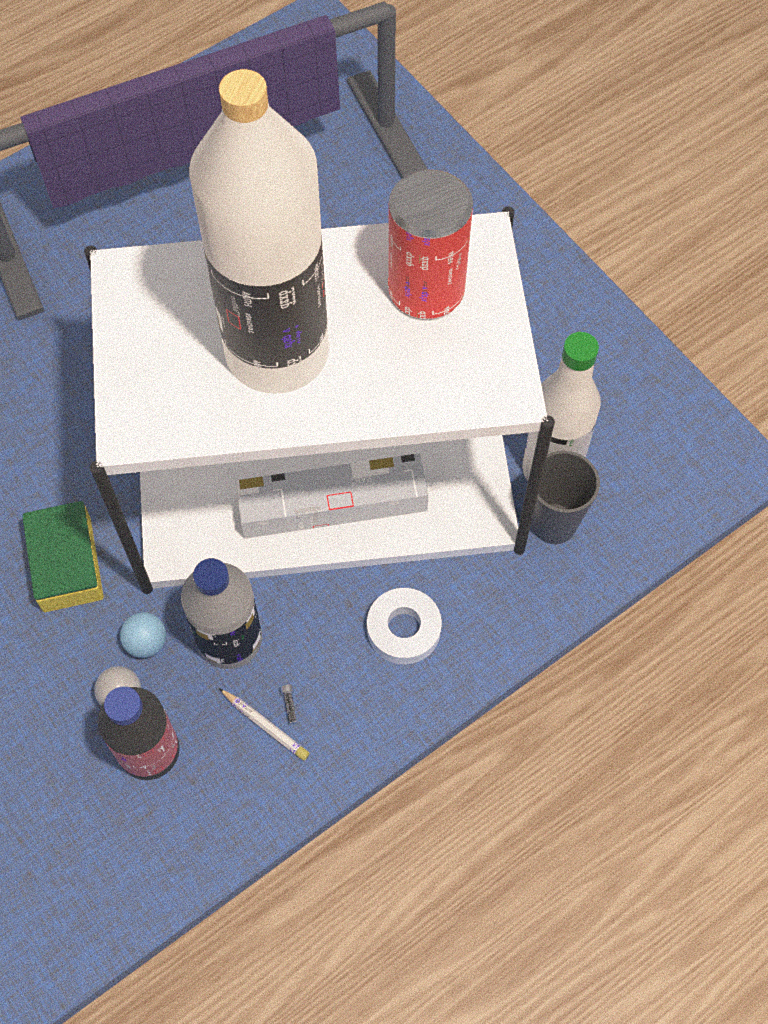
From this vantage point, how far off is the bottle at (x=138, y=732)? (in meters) 1.16
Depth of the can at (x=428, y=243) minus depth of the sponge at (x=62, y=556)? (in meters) -0.25
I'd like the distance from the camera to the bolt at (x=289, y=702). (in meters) 1.28
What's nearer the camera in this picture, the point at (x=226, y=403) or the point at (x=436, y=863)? point at (x=226, y=403)
